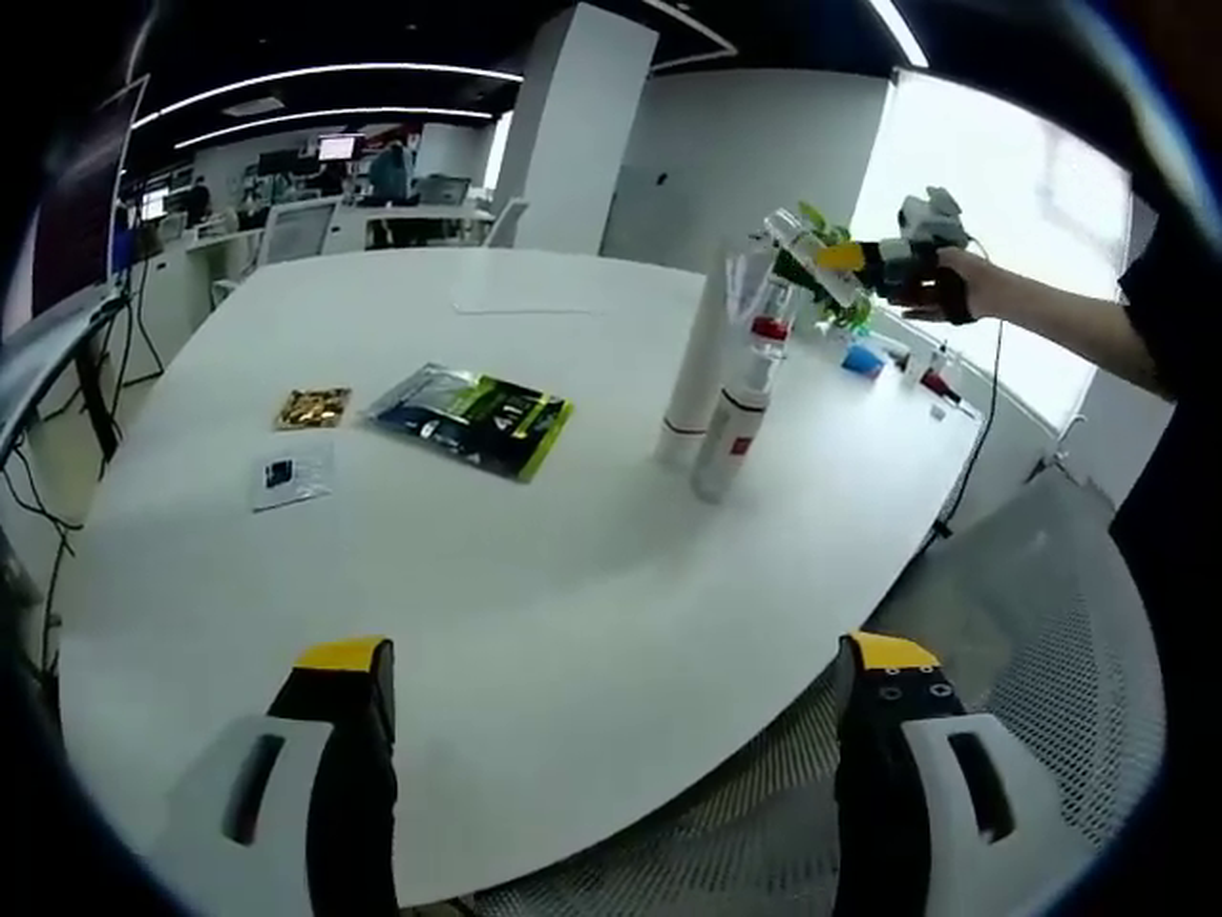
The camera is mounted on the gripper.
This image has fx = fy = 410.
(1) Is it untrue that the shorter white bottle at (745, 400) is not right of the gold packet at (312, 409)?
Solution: yes
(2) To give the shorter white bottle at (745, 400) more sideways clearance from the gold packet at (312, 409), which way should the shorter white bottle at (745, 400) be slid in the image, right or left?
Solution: right
